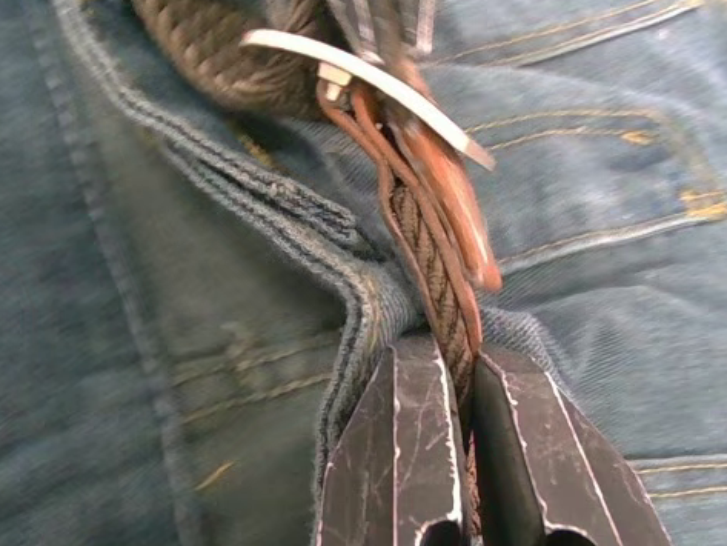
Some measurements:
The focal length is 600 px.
Which one is closer up, the spot at pixel x=610, y=189 or the spot at pixel x=444, y=225? Answer in JSON. -> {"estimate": "spot at pixel x=444, y=225"}
Is the spot at pixel x=220, y=362 more remote from the camera than the spot at pixel x=381, y=345? Answer in JSON. -> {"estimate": true}
I'm wondering how far the spot at pixel x=667, y=465 is from the dark-brown braided belt at x=429, y=279. I need it in cm. Answer in JSON. -> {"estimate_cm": 10.1}
Need depth of the spot at pixel x=667, y=465 from the camera. I need it in cm. Answer in JSON. -> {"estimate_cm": 14.9}
I'd like the distance from the camera to the spot at pixel x=13, y=209. I need it in cm. Answer in JSON. -> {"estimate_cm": 13.8}
Need depth of the dark-brown braided belt at x=429, y=279 from the camera. I need it in cm. Answer in JSON. -> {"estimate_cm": 9.3}
How far does the camera sit from the spot at pixel x=354, y=259? I need it in cm. Answer in JSON. -> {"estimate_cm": 10.2}
